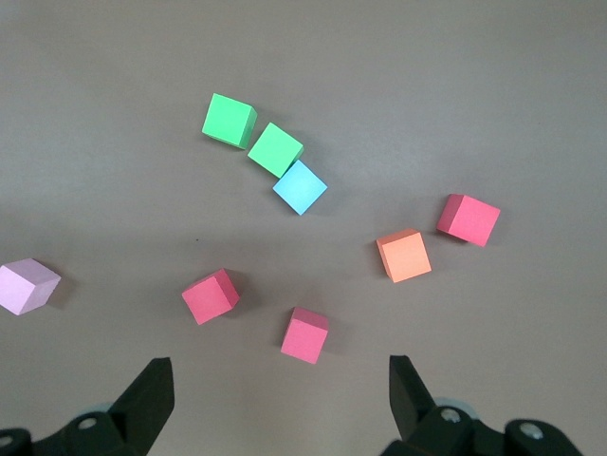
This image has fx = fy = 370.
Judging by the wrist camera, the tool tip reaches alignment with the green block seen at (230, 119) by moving up.
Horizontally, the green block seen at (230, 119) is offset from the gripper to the left.
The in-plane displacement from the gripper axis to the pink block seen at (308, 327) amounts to 19 mm right and 137 mm down.
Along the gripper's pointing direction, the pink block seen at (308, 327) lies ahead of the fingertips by 391 mm.
